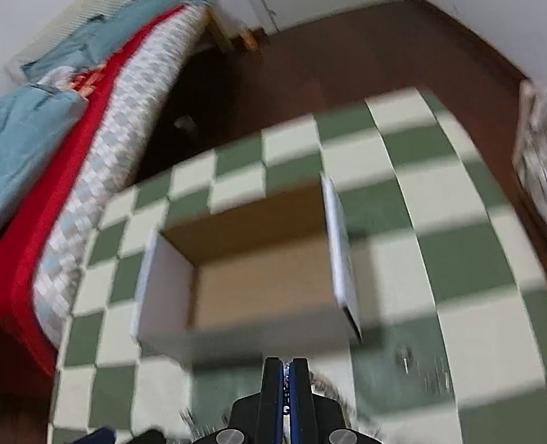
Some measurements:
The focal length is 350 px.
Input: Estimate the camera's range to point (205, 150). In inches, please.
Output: 56.2 in, roughly.
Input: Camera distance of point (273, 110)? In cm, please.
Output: Point (273, 110) sits about 142.5 cm away.
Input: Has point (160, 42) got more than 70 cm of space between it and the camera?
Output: Yep
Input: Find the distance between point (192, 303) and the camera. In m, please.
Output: It's roughly 0.357 m from the lens.
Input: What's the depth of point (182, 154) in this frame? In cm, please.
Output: 149.1 cm or so.
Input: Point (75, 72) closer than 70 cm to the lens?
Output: Nope
